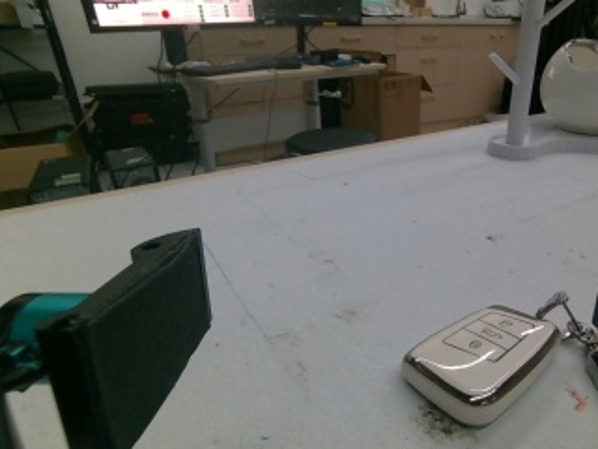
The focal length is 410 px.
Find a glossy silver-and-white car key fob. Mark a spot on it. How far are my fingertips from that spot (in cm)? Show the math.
Where the fingertips would meet: pixel (395, 251), depth ≈ 11.4 cm
Glossy silver-and-white car key fob: pixel (481, 360), depth ≈ 16.0 cm
Ahead = object depth - fingertip depth = 16.0 - 11.4 = 4.6 cm
Right of the fingertips ≈ 3.8 cm
Down from the fingertips ≈ 4.6 cm
Distance = sqrt(ahead^2 + right^2 + down^2) = sqrt(4.6^2 + 3.8^2 + 4.6^2) = 7.5 cm
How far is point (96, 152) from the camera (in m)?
2.136
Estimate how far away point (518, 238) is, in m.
0.287
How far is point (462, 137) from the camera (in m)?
0.548
